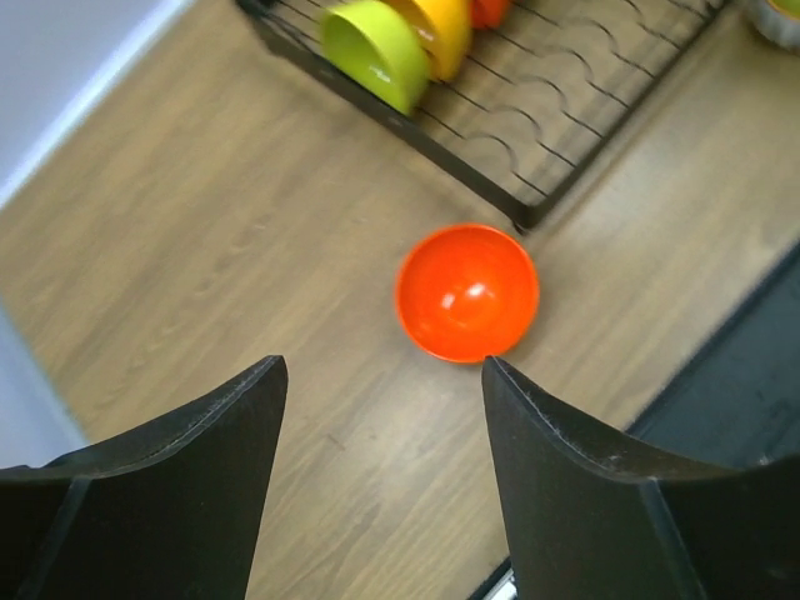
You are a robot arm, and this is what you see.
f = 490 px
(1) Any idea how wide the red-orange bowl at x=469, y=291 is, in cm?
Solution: The physical width of the red-orange bowl at x=469, y=291 comes out to 11.6 cm.
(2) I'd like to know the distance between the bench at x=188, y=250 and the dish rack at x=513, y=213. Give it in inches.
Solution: Straight-line distance, the bench at x=188, y=250 to the dish rack at x=513, y=213: 13.7 in.
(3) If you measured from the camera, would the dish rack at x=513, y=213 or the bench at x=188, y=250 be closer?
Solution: Looking at the dish rack at x=513, y=213 and the bench at x=188, y=250, what sits nearer the lens is the dish rack.
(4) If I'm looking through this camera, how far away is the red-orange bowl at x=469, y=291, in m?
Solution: In camera coordinates, the red-orange bowl at x=469, y=291 has a depth of 0.422 m.
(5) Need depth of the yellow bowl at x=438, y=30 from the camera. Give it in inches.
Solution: Along the camera's viewing axis, the yellow bowl at x=438, y=30 is 16.1 in out.
